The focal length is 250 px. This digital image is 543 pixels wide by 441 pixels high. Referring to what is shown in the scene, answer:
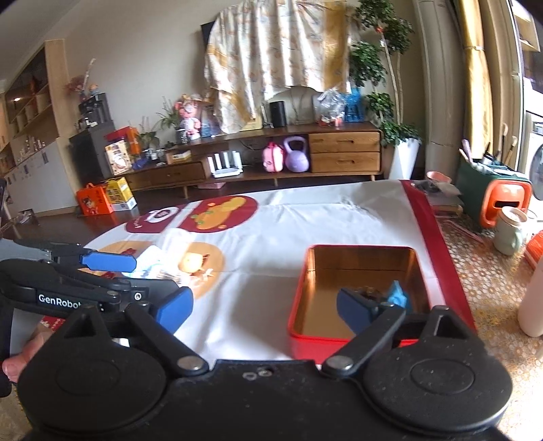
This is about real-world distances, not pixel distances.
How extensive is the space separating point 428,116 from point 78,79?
3.346 metres

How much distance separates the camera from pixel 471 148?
112.6cm

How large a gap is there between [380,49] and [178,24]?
66.07 inches

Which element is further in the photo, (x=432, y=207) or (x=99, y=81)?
(x=99, y=81)

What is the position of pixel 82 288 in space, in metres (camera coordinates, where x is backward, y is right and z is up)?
(-0.113, -0.104, -0.032)

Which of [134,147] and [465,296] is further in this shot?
[134,147]

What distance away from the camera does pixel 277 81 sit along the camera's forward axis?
65.06 inches

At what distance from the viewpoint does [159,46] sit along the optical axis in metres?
1.693

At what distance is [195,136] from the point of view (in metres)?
2.049

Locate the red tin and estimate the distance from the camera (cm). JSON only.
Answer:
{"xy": [299, 299], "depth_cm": 32.0}

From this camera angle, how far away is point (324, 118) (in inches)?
64.79

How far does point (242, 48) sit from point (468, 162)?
177.1 centimetres

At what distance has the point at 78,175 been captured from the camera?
7.737 feet

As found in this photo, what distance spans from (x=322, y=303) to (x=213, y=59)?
192.2 centimetres

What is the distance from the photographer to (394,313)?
0.080 m

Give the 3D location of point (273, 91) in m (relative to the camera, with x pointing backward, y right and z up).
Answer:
(-1.699, 0.055, 1.053)

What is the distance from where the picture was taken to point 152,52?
172.6 centimetres

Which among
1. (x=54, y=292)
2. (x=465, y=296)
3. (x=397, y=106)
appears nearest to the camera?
(x=54, y=292)
